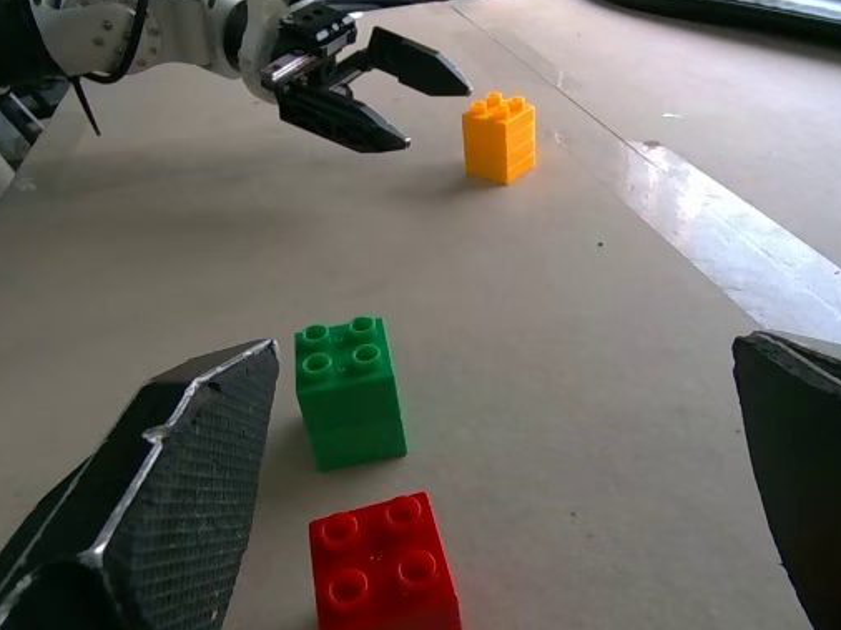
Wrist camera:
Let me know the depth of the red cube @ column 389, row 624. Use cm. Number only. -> 14.2
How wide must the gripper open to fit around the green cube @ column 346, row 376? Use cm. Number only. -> 3.0
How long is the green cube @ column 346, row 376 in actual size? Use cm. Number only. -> 4.7
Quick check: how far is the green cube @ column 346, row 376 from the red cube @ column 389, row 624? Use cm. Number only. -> 8.1
